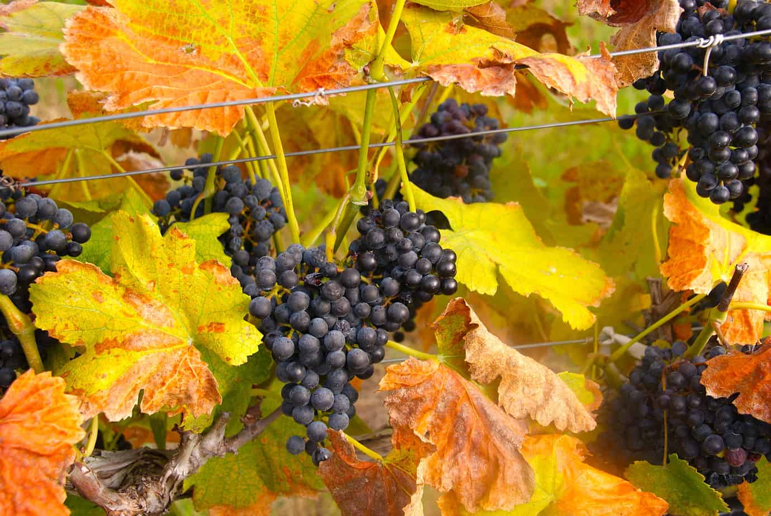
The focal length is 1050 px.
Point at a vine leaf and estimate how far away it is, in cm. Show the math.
Position in the image: (146, 323)
Edge pixels: (30, 292), (253, 352)
Size in the image = √((253 − 30)² + (352 − 292)²) = 231 px
Physical size ≈ 12.7 cm
Distance from the camera = focal length × physical size ÷ size in the image = 1050 × 12.7 ÷ 231 = 57.7 cm
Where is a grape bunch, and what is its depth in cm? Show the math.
Position in the image: (344, 313)
Edge pixels: (288, 449), (413, 213)
Size in the image = √((413 − 288)² + (449 − 213)²) = 267 px
Physical size ≈ 14.9 cm
Distance from the camera = focal length × physical size ÷ size in the image = 1050 × 14.9 ÷ 267 = 58.6 cm
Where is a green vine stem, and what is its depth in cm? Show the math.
Position in the image: (282, 170)
Edge pixels: (268, 103), (298, 241)
Size in the image = √((298 − 268)² + (241 − 103)²) = 141 px
Physical size ≈ 8.3 cm
Distance from the camera = focal length × physical size ÷ size in the image = 1050 × 8.3 ÷ 141 = 61.8 cm
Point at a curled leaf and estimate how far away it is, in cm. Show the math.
Position in the image: (512, 373)
Edge pixels: (441, 316), (589, 430)
Size in the image = √((589 − 441)² + (430 − 316)²) = 187 px
Physical size ≈ 10.8 cm
Distance from the camera = focal length × physical size ÷ size in the image = 1050 × 10.8 ÷ 187 = 60.6 cm
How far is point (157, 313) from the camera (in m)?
0.582
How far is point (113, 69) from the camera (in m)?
0.559
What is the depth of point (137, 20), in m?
0.580
